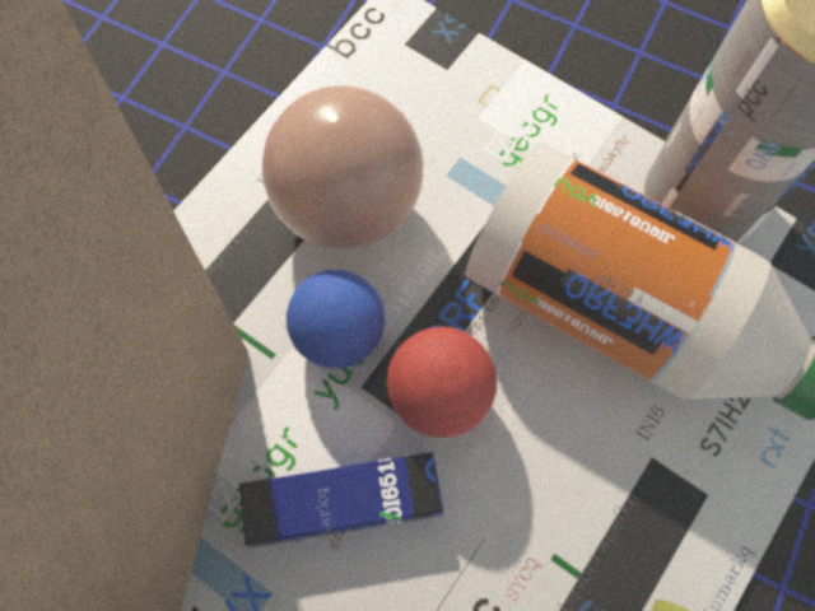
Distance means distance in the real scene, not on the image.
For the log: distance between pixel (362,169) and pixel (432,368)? 7.9 centimeters.
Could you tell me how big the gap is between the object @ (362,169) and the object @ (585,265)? 3.2 centimeters.
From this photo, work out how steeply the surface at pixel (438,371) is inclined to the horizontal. 8°.
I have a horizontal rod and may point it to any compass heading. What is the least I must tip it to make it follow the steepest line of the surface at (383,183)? 50°.
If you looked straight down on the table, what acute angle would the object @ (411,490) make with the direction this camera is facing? 78°.
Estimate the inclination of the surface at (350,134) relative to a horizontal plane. 10°.
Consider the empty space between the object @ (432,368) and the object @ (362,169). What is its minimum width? 4.2 centimeters.
